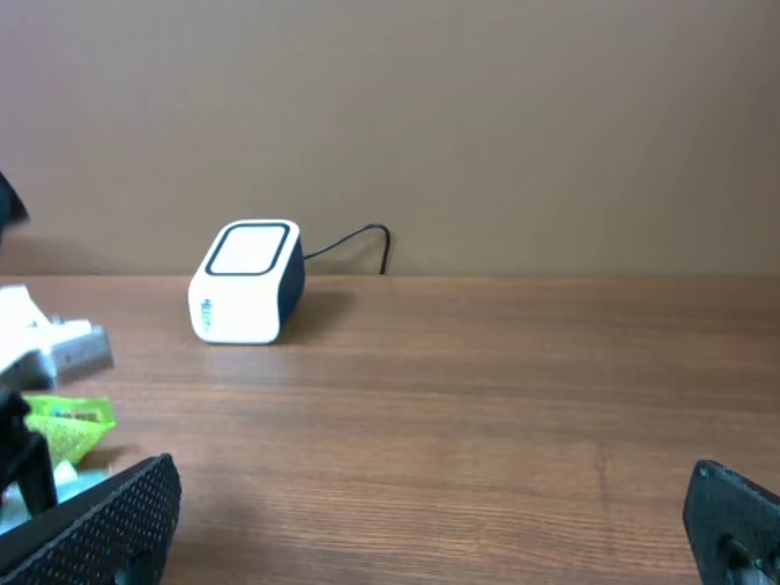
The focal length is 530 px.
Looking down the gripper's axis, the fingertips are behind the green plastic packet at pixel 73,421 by 21 cm.
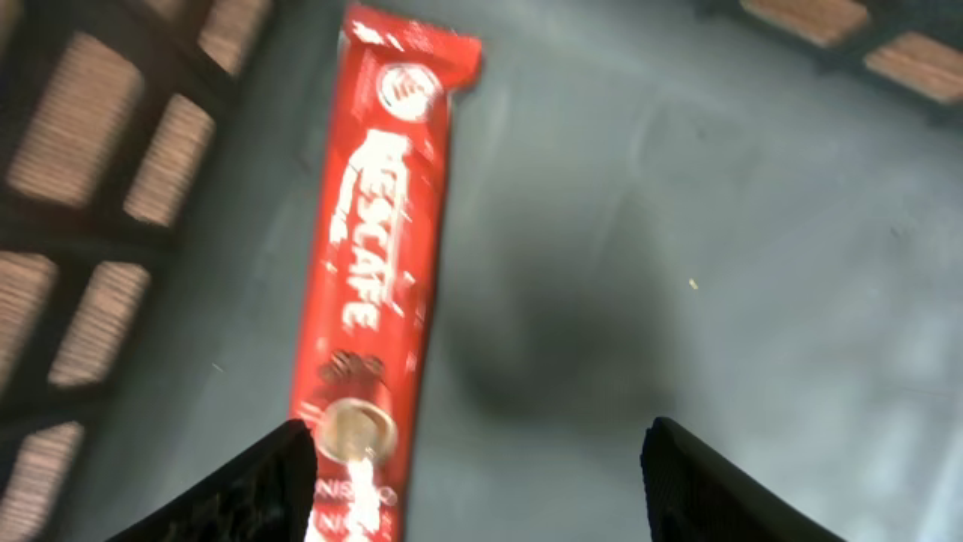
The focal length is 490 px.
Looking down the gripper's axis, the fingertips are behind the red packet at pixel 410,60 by 6 cm.
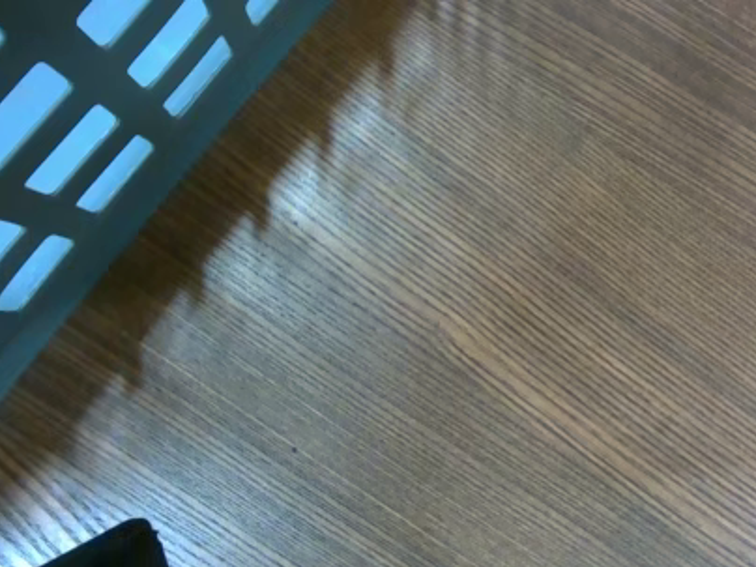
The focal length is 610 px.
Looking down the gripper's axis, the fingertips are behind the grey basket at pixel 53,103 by 8 cm.
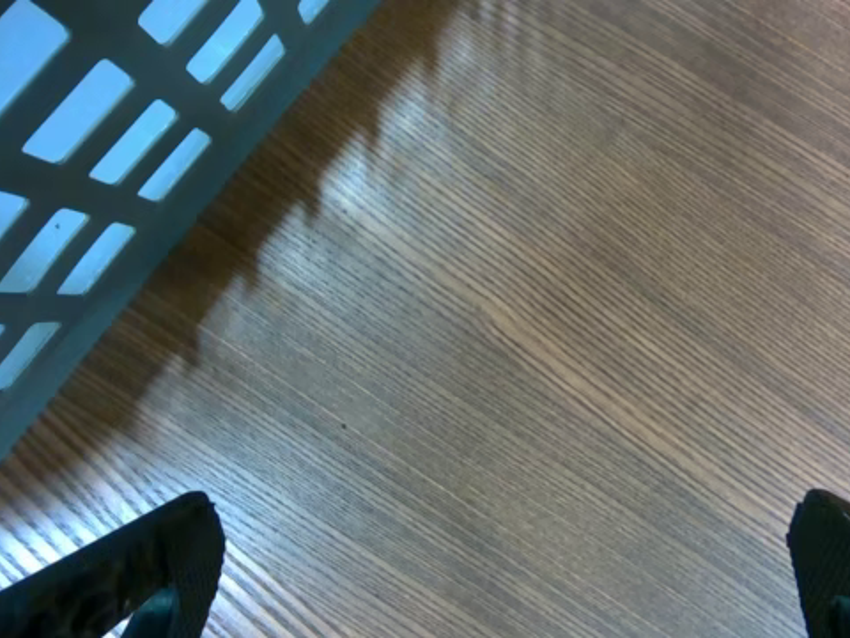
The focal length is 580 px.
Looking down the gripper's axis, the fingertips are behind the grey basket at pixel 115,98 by 8 cm.
